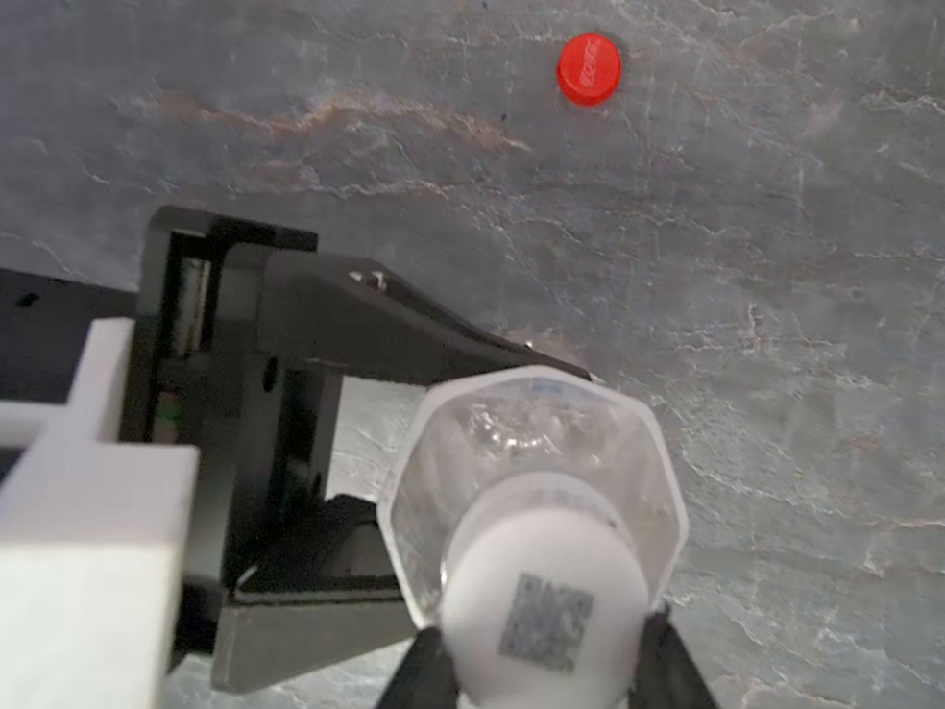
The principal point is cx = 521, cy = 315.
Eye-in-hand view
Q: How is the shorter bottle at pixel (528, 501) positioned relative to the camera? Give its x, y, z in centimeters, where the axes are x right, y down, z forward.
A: [-0.1, 2.7, 9.2]
